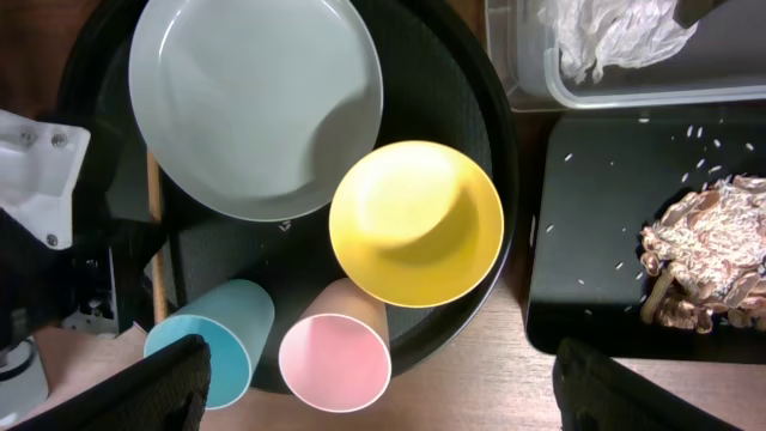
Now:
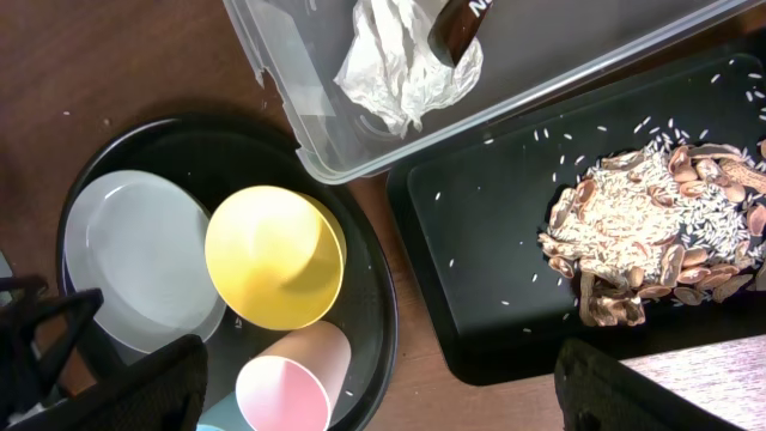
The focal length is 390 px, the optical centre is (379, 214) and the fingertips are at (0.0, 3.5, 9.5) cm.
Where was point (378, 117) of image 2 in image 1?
[560, 49]
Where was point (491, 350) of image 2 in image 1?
[550, 322]
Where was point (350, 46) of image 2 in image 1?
out of view
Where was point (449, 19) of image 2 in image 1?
out of view
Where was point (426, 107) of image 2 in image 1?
[610, 59]
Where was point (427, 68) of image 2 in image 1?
[637, 16]
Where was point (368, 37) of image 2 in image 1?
out of view
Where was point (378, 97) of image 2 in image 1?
[567, 27]
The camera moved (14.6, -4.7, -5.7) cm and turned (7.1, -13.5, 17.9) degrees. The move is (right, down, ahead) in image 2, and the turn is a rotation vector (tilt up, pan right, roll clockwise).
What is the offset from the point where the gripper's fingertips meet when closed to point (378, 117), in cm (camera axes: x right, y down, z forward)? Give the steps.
Match in image 1: (560, 49)
Lens distortion: small
Corrected for the turn = (560, 49) rotated by (-7.1, 13.5, -17.9) degrees = (611, 21)
Disparity in x = 611 - 378 = 233 px
Pixels from centre = 611 - 379 = 232 px
Depth = (focal length × move right - pixels from centre × move ahead) / disparity = (390 × 14.6 - 232 × (-5.7)) / 233 = (5694 - (-1322.4)) / 233 = 7016.4 / 233 = 30.1 cm
Right of the camera = (x - centre x) × depth / focal length = (378 - 379) × 30.1 / 390 = -0.1 cm
Down from the camera = (y - centre y) × depth / focal length = (117 - 214) × 30.1 / 390 = -7.5 cm
From the fingertips = (right, down, depth) - fingertips = (-0.1, -7.5, 30.1) - (0.0, 3.5, 9.5) = (-0.1, -11.0, 20.6) cm
Is that point where the fingertips would close? no
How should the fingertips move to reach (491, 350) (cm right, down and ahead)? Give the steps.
Match in image 1: (550, 322)
Lens distortion: small
Corrected for the turn = (550, 322) rotated by (-7.1, 13.5, -17.9) degrees = (724, 311)
Disparity in x = 724 - 491 = 233 px
Pixels from centre = 724 - 379 = 345 px
Depth = (focal length × move right - pixels from centre × move ahead) / disparity = (390 × 14.6 - 345 × (-5.7)) / 233 = (5694 - (-1966.5)) / 233 = 7660.5 / 233 = 32.9 cm
Right of the camera = (x - centre x) × depth / focal length = (491 - 379) × 32.9 / 390 = 9.4 cm
Down from the camera = (y - centre y) × depth / focal length = (350 - 214) × 32.9 / 390 = 11.5 cm
From the fingertips = (right, down, depth) - fingertips = (9.4, 11.5, 32.9) - (0.0, 3.5, 9.5) = (9.4, 8.0, 23.4) cm
Is that point where the fingertips would close? no
